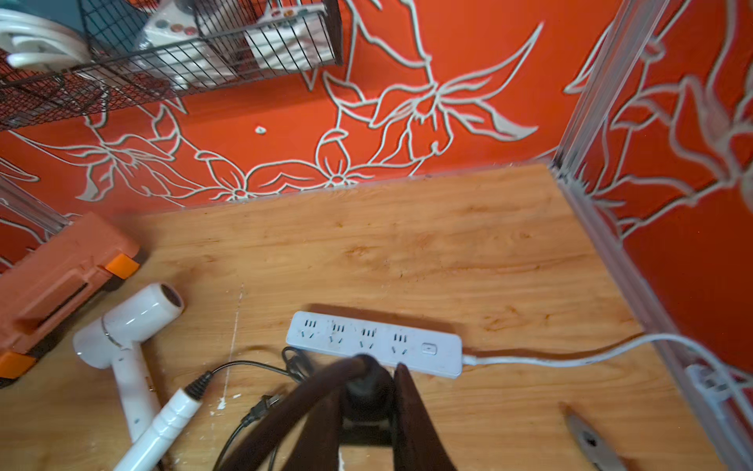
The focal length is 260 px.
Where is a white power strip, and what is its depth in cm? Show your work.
Position in the image: (430, 352)
Edge pixels: (289, 327), (461, 357)
Span in the image = sqrt((461 - 289)^2 + (357 - 327)^2) = 175 px
Actual span ≈ 23.1 cm
Depth = focal length * actual span / span in the image = 260 * 23.1 / 175 = 34.3 cm
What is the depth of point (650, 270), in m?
0.370
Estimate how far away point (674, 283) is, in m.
0.340
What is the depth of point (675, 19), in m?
0.310
